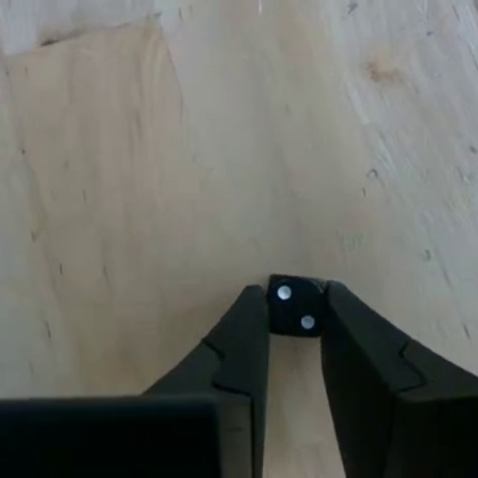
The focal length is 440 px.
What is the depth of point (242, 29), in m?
0.116
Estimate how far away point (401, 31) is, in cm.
11.8
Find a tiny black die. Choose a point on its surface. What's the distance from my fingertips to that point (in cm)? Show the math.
Where the fingertips would meet: pixel (304, 312), depth ≈ 10.9 cm
Tiny black die: pixel (295, 308), depth ≈ 10.1 cm
Forward = object depth - fingertip depth = 10.1 - 10.9 = -0.8 cm
Right of the fingertips ≈ -0.3 cm
Down from the fingertips ≈ -0.2 cm
Total distance = √(forward² + right² + down²) = √((-0.8)² + (-0.3)² + (-0.2)²) = 0.9 cm
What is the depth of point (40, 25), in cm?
11.4
